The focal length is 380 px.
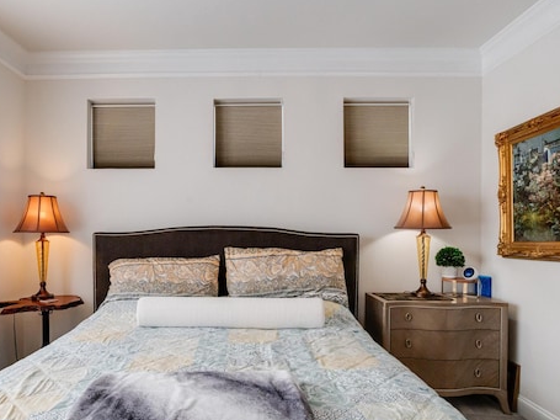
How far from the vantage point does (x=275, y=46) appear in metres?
3.00

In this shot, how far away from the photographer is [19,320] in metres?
2.80

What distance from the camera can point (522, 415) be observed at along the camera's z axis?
267 cm

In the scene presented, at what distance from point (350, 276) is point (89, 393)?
86.2 inches

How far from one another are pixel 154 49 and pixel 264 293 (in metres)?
2.06

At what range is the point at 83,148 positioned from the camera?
9.72 ft

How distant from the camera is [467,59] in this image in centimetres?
324

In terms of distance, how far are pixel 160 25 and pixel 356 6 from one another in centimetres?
129

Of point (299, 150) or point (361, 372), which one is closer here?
point (361, 372)

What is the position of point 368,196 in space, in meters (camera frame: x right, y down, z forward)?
(0.69, -0.10, 3.13)

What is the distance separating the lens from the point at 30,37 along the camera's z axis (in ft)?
8.85

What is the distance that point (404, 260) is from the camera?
3139 millimetres

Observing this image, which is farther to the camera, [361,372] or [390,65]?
[390,65]

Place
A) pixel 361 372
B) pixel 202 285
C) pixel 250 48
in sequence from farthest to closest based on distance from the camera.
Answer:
pixel 250 48, pixel 202 285, pixel 361 372

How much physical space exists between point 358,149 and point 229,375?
93.3 inches

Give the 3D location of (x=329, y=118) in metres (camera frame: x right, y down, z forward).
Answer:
(0.38, -0.72, 3.14)

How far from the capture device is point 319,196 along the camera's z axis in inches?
122

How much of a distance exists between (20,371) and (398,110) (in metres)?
3.10

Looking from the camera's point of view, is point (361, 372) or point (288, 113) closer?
point (361, 372)

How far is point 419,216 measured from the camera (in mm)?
2826

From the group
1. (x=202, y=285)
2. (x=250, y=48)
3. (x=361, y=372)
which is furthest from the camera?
(x=250, y=48)

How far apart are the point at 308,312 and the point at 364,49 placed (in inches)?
83.3

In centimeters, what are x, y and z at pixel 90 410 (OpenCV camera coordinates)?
(-53, 57, 100)
